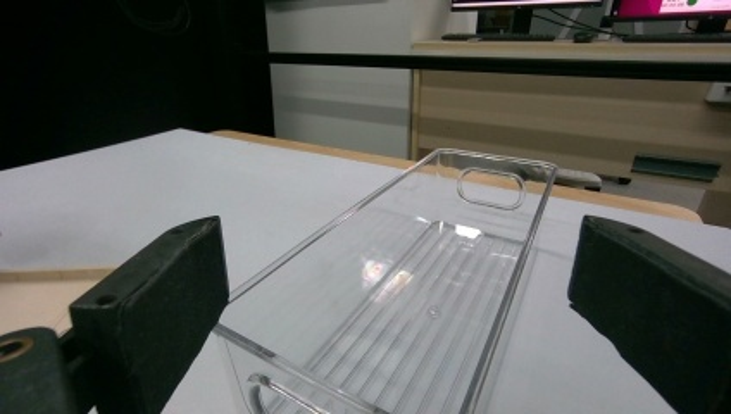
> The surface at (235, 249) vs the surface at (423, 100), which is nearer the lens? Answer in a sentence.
In the depth comparison of the surface at (235, 249) and the surface at (423, 100), the closer one is the surface at (235, 249).
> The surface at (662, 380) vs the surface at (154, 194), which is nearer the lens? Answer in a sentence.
In the depth comparison of the surface at (662, 380) and the surface at (154, 194), the closer one is the surface at (662, 380).
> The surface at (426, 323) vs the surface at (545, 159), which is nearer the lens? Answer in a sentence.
In the depth comparison of the surface at (426, 323) and the surface at (545, 159), the closer one is the surface at (426, 323).
